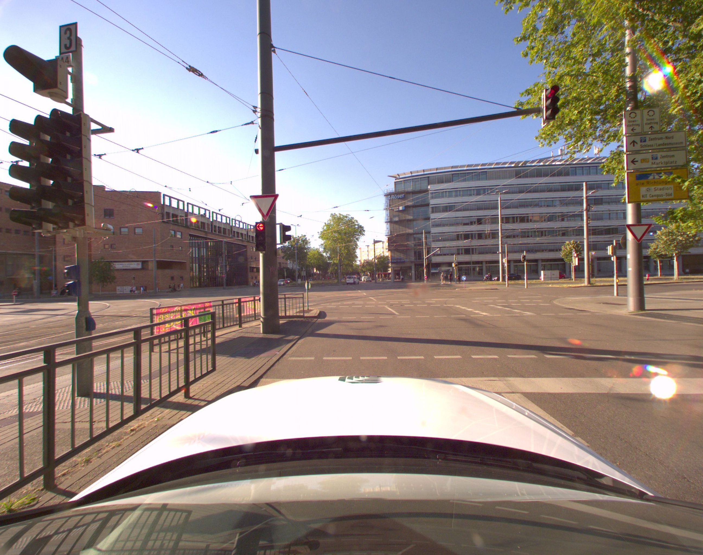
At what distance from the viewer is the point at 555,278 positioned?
4023cm

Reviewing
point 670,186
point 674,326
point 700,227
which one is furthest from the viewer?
point 700,227

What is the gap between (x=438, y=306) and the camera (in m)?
13.1

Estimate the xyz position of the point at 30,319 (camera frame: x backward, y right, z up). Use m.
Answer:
(-13.51, -16.74, -2.19)

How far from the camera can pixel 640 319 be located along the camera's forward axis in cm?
861

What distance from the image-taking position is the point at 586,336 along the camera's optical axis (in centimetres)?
643

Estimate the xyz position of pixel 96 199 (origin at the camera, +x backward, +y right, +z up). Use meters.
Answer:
(-3.30, -3.27, 0.95)

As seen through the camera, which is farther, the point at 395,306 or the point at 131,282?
the point at 131,282

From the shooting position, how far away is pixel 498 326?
26.2 feet

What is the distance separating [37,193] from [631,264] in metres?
78.0

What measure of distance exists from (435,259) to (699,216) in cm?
4926

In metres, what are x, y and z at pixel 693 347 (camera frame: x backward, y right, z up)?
(-5.39, 6.92, -1.46)

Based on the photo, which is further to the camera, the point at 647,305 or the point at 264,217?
the point at 647,305

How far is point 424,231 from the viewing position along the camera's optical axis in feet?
191

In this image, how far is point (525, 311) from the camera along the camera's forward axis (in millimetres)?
10963

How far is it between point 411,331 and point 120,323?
11.9 metres

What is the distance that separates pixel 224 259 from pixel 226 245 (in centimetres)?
1043

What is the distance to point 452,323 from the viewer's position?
842 cm

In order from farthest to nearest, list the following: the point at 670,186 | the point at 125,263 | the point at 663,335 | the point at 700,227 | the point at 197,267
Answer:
the point at 197,267, the point at 125,263, the point at 700,227, the point at 670,186, the point at 663,335

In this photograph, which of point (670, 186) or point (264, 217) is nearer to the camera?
point (264, 217)

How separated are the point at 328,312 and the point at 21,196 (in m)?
9.28

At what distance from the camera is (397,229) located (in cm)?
6404

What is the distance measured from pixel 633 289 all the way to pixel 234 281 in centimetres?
7603
